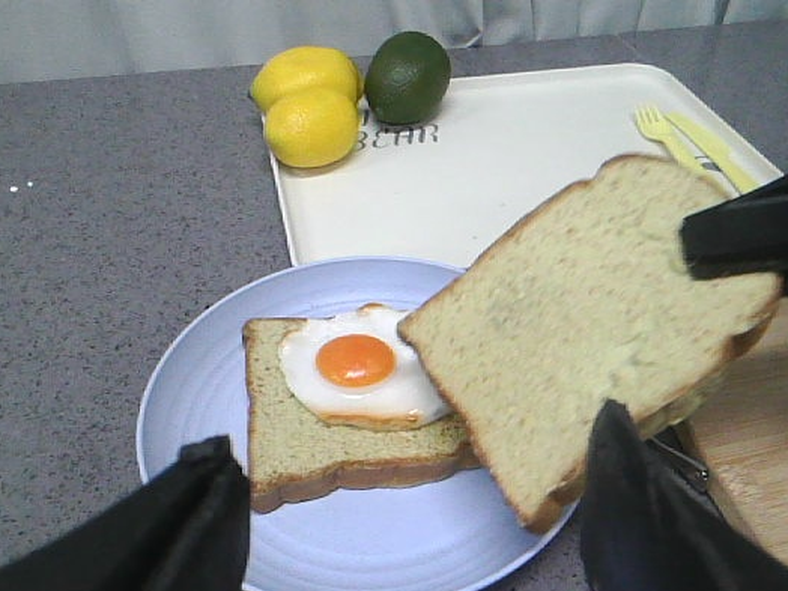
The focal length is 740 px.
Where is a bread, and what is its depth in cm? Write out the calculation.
Position in the image: (582, 312)
Opposite edges: (514, 224), (673, 421)
Size in the image = sqrt((673 - 514)**2 + (421 - 224)**2) = 253 px
Real size ~ 10.6 cm
Distance = focal length * real size / size in the image = 740 * 10.6 / 253 = 31.0 cm
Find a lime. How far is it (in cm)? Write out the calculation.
Position in the image: (408, 74)
Opposite edges: (387, 123), (426, 35)
Size in the image = sqrt((426 - 387)**2 + (123 - 35)**2) = 96 px
Real size ~ 7.7 cm
Distance = focal length * real size / size in the image = 740 * 7.7 / 96 = 59.4 cm
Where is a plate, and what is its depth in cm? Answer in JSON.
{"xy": [375, 552], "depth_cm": 33.8}
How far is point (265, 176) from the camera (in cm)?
57.1
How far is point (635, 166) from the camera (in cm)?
31.6
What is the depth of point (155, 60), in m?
0.693
